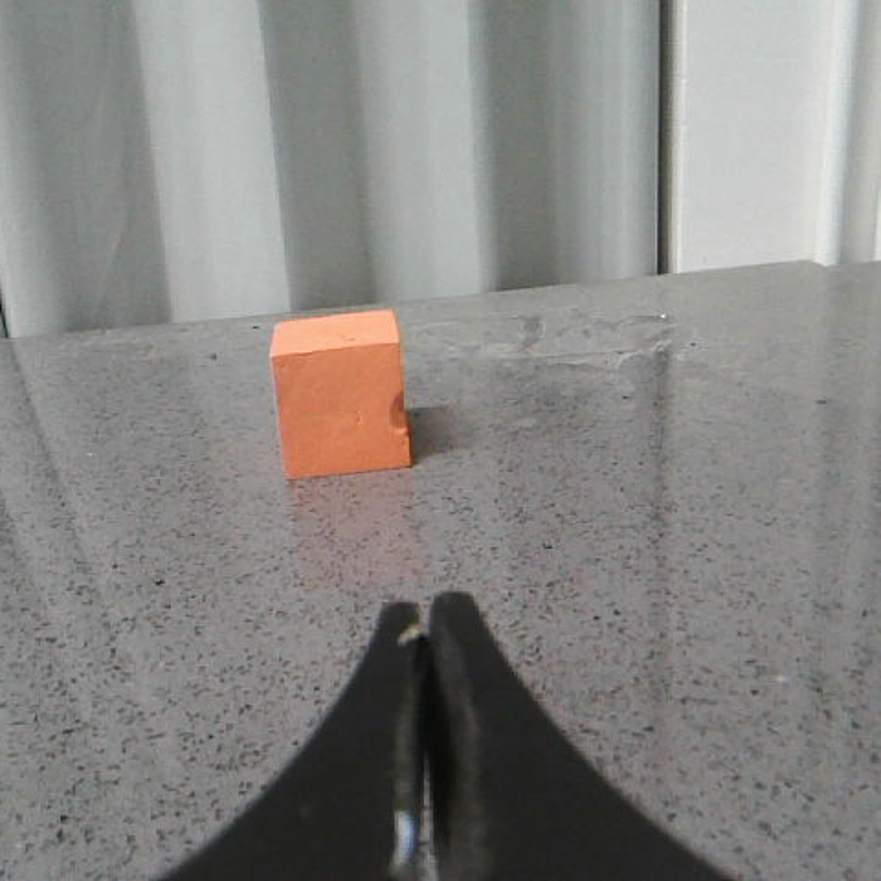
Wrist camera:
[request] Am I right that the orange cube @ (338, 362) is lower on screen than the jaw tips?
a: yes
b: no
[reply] b
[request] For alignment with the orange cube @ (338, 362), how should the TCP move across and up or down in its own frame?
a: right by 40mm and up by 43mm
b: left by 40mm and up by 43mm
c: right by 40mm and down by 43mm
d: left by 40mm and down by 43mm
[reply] d
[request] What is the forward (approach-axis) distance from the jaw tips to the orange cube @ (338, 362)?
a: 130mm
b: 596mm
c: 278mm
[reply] c
